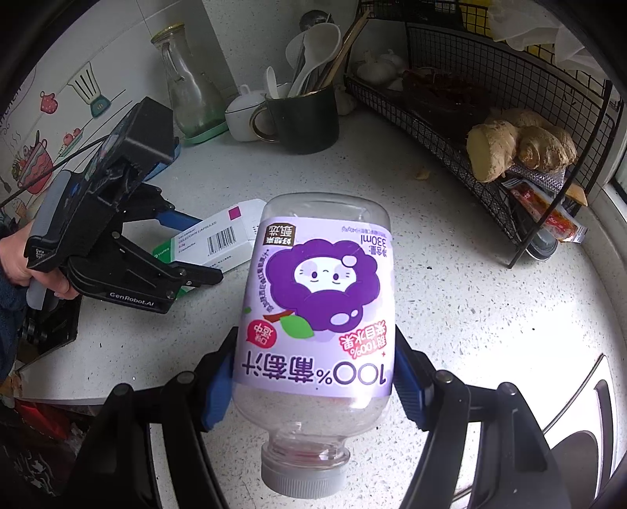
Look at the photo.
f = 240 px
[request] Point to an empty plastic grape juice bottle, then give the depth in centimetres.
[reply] column 318, row 313, 8.3 cm
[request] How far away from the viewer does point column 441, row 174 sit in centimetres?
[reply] It's 23.6 cm away.
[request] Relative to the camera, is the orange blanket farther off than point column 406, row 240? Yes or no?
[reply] The camera can't see the orange blanket from here.
